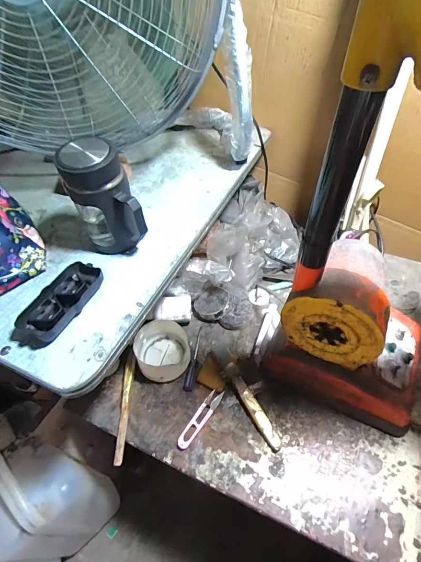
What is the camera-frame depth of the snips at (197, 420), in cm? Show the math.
Edge pixels: (223, 391), (179, 449)
True size parallel to the image plane ≈ 11.6 cm
Size in pixels = √((223 - 179)² + (449 - 391)²) = 73 px
Focal length ≈ 310 px
Distance = focal length · true size / size in pixels = 310 · 11.6 / 73 = 49.3 cm
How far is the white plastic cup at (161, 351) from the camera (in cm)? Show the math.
Edge pixels: (161, 320), (161, 383)
True size parallel to the image plane ≈ 11.1 cm
Size in pixels = 383 - 320 = 63 px
Distance = focal length · true size / size in pixels = 310 · 11.1 / 63 = 54.6 cm
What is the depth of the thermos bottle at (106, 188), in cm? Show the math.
Edge pixels: (77, 137), (127, 254)
True size parallel to the image plane ≈ 17.4 cm
Size in pixels = √((127 - 77)² + (254 - 137)²) = 127 px
Distance = focal length · true size / size in pixels = 310 · 17.4 / 127 = 42.5 cm
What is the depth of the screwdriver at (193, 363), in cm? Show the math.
Edge pixels: (200, 326), (187, 391)
True size parallel to the image plane ≈ 11.9 cm
Size in pixels = √((200 - 187)² + (391 - 326)²) = 66 px
Distance = focal length · true size / size in pixels = 310 · 11.9 / 66 = 55.9 cm
